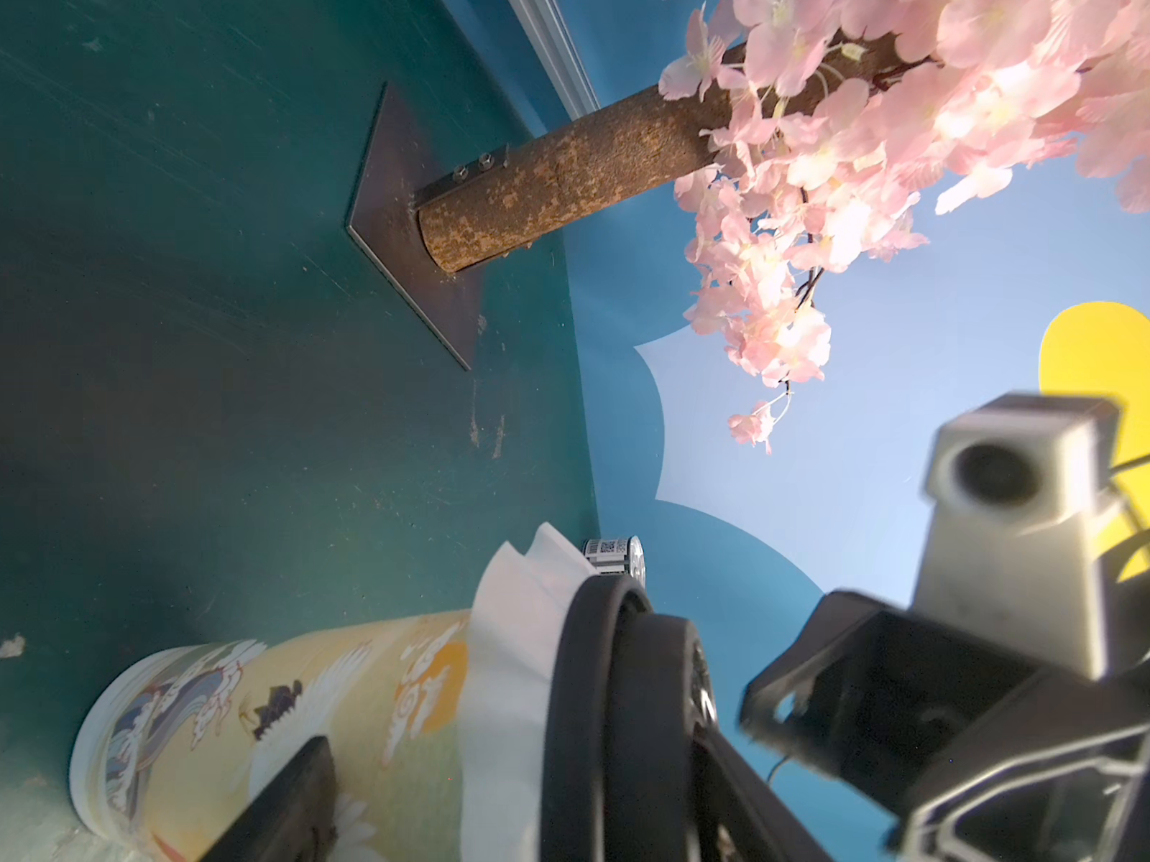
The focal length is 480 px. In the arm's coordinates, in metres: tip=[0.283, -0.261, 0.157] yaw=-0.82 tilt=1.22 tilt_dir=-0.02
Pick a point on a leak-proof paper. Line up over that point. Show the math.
Leak-proof paper: at (507, 673)
Spot straight below the gripper: (188, 680)
Error right in the image ≈ -0.017 m, ignoring height (the point only appears right of the landing spot because of the viewpoint)
Error up in the image ≈ 0.011 m
Image right, in the arm's axes = (cos(yaw), sin(yaw)) = (cos(-0.82), sin(-0.82)) = (0.682, -0.731)
Image up, in the arm's axes = (-sin(yaw), cos(yaw)) = (0.731, 0.682)
Move = error right × image right + error up × image up = -0.017 × (0.682, -0.731) + 0.011 × (0.731, 0.682) = (-0.004, 0.020) m
Target = tip + move = (0.283, -0.261) + (-0.004, 0.020) = (0.279, -0.241) m
Length of the move = √((-0.004)² + 0.020²) = 0.02040 m
Lined up already (within 0.02 m)? 0.02040 ≥ 0.02, so no
